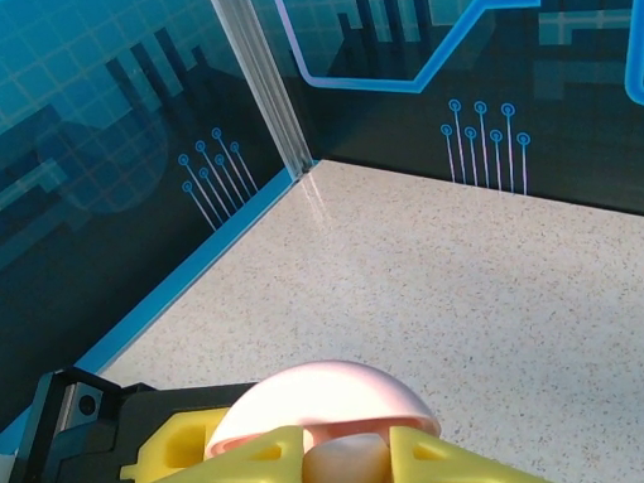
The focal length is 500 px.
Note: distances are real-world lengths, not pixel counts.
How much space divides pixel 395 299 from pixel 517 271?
0.485 ft

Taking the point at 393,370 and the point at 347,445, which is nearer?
the point at 347,445

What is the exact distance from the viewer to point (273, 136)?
35.65 inches

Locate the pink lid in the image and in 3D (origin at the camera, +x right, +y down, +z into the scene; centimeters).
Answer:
(321, 397), at (0.0, 3.0, 9.3)

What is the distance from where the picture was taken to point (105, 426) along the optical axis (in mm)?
123

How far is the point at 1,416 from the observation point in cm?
67.2

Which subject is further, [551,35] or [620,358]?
[551,35]

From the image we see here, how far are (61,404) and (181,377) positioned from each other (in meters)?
0.514

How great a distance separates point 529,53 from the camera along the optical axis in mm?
550

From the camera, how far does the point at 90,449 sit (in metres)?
0.120

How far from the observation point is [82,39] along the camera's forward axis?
2.132 ft

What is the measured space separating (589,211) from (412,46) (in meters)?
0.308

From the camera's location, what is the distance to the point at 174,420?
0.376 ft

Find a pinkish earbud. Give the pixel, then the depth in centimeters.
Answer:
[346,479], 8.1 centimeters

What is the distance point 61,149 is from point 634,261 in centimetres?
71.2

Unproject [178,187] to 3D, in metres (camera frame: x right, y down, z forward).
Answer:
(-0.226, -0.085, 0.796)

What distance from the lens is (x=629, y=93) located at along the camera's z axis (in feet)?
1.667

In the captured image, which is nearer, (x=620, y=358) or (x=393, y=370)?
(x=620, y=358)

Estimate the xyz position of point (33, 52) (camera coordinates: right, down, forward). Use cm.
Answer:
(-34.5, -22.6, 61.4)
